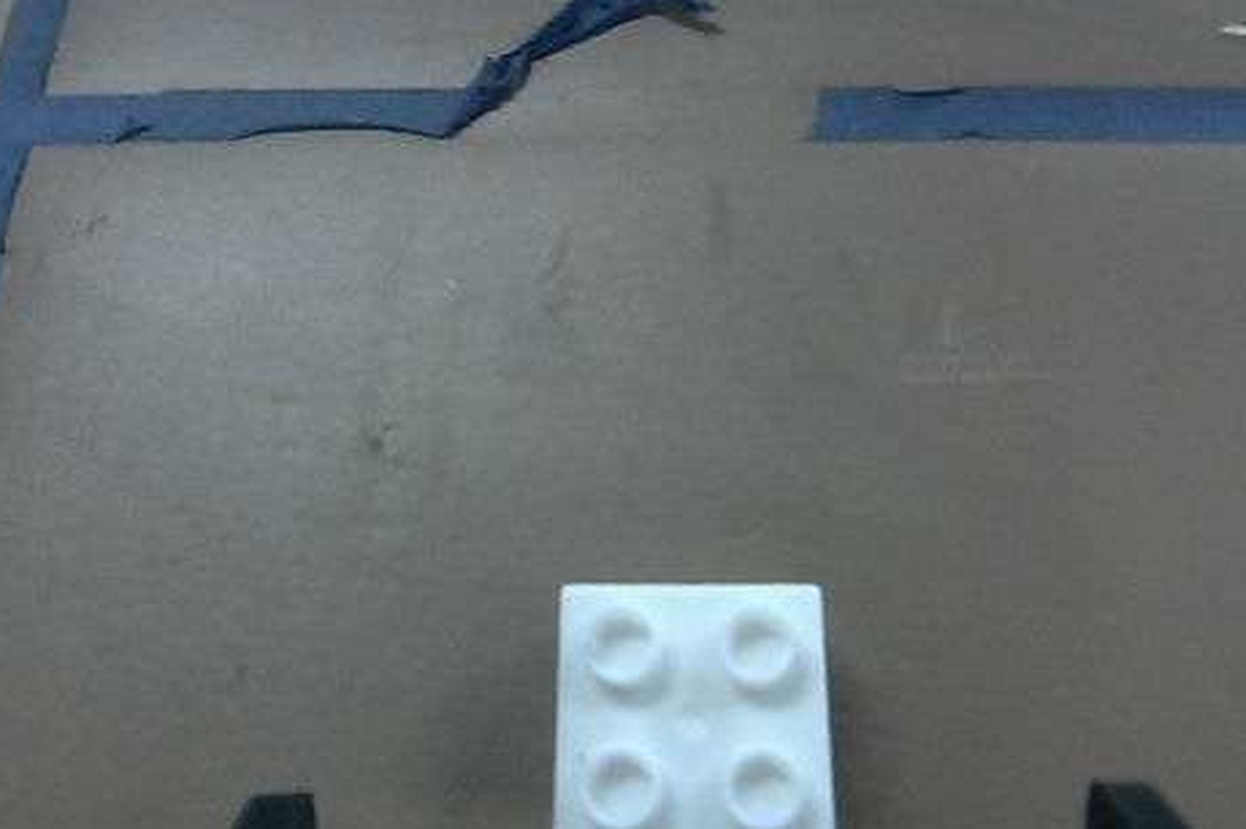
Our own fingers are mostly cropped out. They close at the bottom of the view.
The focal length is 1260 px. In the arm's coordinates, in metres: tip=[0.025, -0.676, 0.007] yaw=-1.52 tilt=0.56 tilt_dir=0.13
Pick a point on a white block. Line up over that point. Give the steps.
White block: at (694, 689)
Spot straight below the gripper: (694, 819)
Offset right in the picture ≈ 0.001 m
Offset up in the picture ≈ 0.013 m
Picture right, in the arm's axes = (cos(yaw), sin(yaw)) = (cos(-1.52), sin(-1.52)) = (0.051, -0.999)
Picture up, in the arm's axes = (-sin(yaw), cos(yaw)) = (0.999, 0.051)
Move = offset right · picture right + offset up · picture up = 0.001 · (0.051, -0.999) + 0.013 · (0.999, 0.051) = (0.013, 0.000) m
Target = tip + move = (0.025, -0.676) + (0.013, 0.000) = (0.038, -0.676) m
Distance to move = √(0.013² + 0.000²) = 0.013 m
Lined up to begin with (within 0.02 m)? 0.013 < 0.02, so yes
